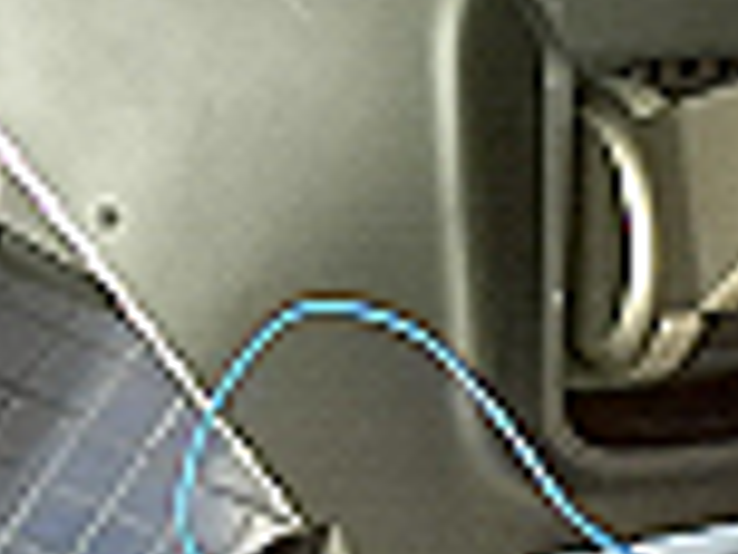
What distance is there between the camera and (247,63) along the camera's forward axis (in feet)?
1.184

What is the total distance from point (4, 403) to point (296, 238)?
407 millimetres

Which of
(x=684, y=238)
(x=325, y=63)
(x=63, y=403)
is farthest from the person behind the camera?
(x=63, y=403)

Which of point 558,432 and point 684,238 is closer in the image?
point 684,238

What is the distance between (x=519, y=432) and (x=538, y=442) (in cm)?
1.2

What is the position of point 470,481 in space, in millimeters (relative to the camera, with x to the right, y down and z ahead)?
(47, 92, 393)

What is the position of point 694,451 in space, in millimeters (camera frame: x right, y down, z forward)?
(150, 81, 391)

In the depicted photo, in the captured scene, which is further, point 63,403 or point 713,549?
point 63,403

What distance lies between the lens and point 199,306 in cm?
36.5

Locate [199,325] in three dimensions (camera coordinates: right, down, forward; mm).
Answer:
(-69, 20, 365)

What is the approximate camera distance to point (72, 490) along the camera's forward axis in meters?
0.705

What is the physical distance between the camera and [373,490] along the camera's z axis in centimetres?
38.6

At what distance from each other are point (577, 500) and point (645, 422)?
0.050m

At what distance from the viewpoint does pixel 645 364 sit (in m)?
0.333

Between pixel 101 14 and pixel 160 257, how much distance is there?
99 mm

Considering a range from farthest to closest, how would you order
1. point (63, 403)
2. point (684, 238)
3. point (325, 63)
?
point (63, 403), point (325, 63), point (684, 238)

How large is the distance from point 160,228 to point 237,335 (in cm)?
5.4

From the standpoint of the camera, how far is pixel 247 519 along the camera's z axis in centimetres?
74.1

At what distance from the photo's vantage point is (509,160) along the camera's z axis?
36.6 cm

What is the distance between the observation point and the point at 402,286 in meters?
0.381

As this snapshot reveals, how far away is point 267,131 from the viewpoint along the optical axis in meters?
0.365

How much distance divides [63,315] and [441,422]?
38.7 centimetres
